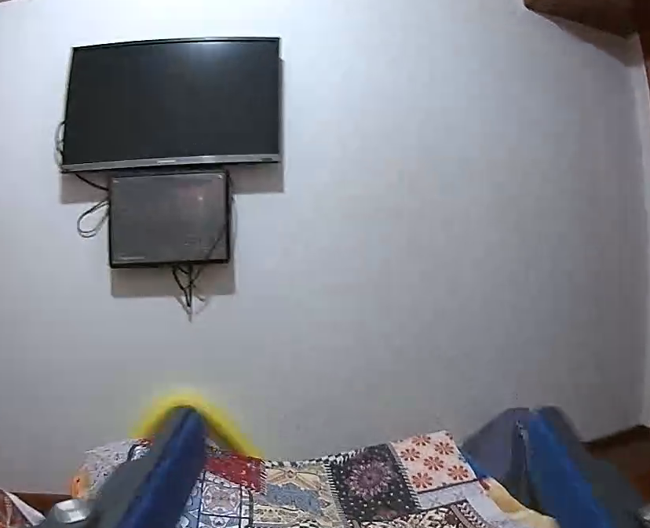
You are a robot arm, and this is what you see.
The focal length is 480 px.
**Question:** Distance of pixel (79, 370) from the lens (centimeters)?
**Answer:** 144.4 cm.

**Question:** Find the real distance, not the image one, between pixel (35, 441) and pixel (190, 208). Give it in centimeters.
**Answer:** 99.7 cm.

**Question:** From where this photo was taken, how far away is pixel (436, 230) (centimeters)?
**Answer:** 168.6 cm.

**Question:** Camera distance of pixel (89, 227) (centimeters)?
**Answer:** 145.3 cm.

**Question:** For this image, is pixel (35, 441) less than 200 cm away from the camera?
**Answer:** Yes.

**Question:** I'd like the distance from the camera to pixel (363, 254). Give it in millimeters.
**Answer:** 1634 mm.

